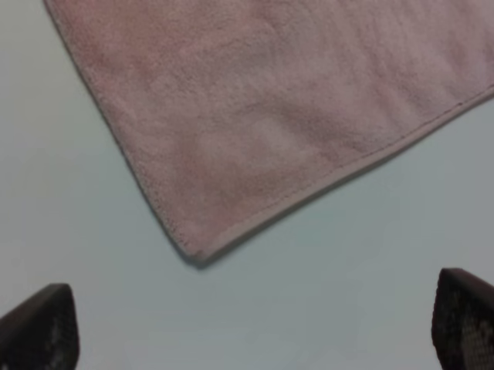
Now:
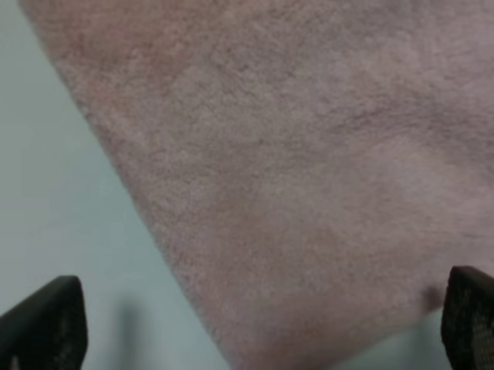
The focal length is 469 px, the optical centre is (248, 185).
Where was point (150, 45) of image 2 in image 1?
[140, 63]
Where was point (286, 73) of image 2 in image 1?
[212, 82]
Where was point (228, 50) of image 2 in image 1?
[182, 68]
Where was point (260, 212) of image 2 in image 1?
[198, 154]
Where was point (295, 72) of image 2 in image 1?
[216, 82]
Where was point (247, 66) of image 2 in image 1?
[191, 77]
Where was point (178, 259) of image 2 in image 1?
[151, 182]
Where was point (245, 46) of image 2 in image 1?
[191, 67]
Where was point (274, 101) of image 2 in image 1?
[205, 96]
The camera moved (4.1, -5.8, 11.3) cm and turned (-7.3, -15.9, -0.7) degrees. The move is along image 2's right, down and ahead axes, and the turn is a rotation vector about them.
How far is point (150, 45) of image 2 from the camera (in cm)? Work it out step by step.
In image 1: (140, 63)
Lens distortion: small
Without the rotation = (140, 63) rotated by (7.3, 15.9, 0.7) degrees = (272, 0)
Shift in x = 272 - 150 = 122 px
Pixels from centre = 272 - 248 = 24 px
Depth = (focal length * move right - pixels from centre * move ahead) / shift = (469 * 4.1 - 24 * 11.3) / 122 = (1922.9 - 271.2) / 122 = 1651.7 / 122 = 13.5 cm
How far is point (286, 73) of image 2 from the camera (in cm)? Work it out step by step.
In image 1: (212, 82)
Lens distortion: small
Without the rotation = (212, 82) rotated by (7.3, 15.9, 0.7) degrees = (347, 15)
Shift in x = 347 - 286 = 61 px
Pixels from centre = 347 - 248 = 99 px
Depth = (focal length * move right - pixels from centre * move ahead) / shift = (469 * 4.1 - 99 * 11.3) / 61 = (1922.9 - 1118.7) / 61 = 804.2 / 61 = 13.2 cm
